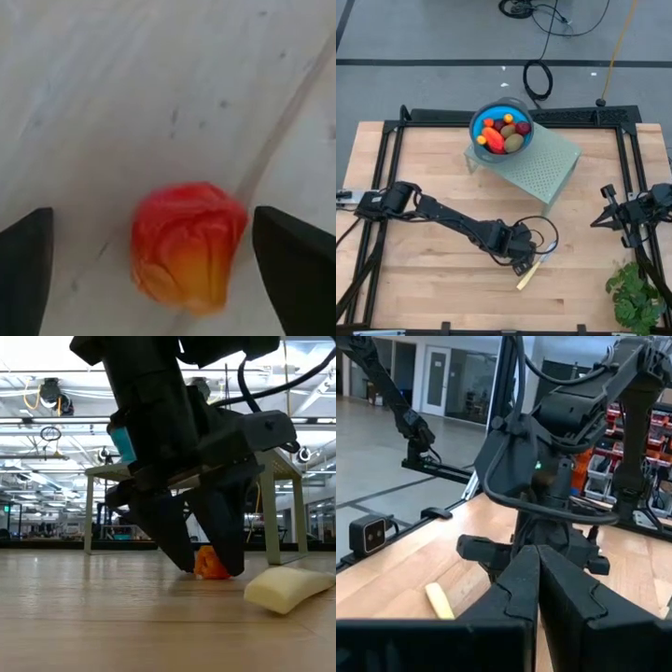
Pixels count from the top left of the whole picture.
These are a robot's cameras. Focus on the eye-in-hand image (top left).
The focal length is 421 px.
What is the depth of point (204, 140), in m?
0.11
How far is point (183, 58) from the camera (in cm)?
11.3
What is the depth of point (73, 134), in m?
0.11
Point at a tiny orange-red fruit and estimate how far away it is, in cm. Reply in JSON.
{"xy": [188, 244], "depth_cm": 8.9}
